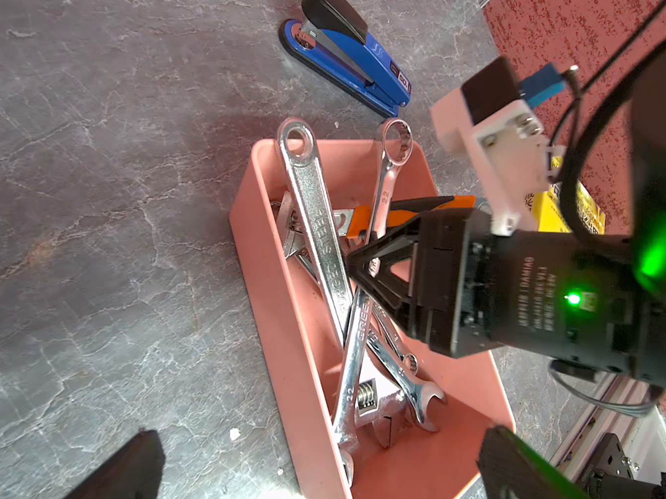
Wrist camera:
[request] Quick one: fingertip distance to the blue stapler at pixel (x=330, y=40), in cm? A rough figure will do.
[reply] 35 cm
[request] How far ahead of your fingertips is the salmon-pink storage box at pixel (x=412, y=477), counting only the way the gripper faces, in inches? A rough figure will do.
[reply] 3 in
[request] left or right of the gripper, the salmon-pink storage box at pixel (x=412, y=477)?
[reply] right
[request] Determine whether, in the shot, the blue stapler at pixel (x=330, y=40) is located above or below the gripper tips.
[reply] above
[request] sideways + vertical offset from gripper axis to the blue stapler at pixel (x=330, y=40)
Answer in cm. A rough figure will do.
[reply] right 1 cm / up 12 cm
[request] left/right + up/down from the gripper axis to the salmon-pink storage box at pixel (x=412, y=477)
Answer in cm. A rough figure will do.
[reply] right 6 cm / down 15 cm
